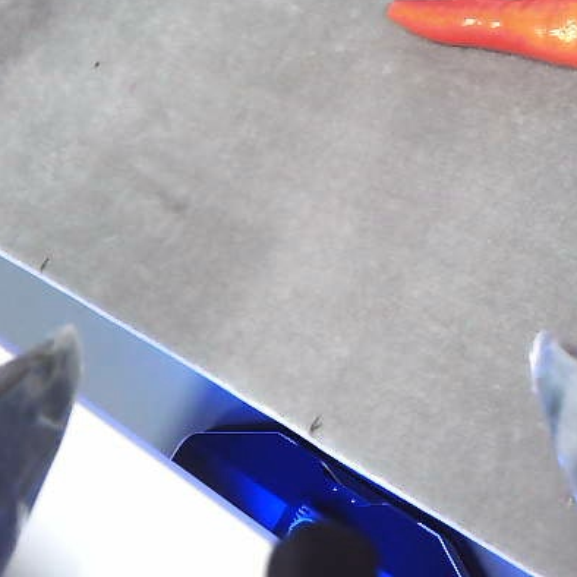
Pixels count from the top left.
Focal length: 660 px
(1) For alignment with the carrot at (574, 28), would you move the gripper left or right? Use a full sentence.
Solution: In the photo, the carrot at (574, 28) is found to the right of the gripper.
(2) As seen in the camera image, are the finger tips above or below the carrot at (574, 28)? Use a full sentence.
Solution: In the camera image, the finger tips are below the carrot at (574, 28).
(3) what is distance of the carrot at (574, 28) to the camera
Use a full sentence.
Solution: The distance between the lens and the carrot at (574, 28) is 352 millimetres.
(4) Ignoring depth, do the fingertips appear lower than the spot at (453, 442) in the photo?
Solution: No.
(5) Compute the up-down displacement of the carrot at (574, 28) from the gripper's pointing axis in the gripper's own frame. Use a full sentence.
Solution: In the gripper's frame, the carrot at (574, 28) sits relative to its pointing line, up or down, at 42 millimetres up.
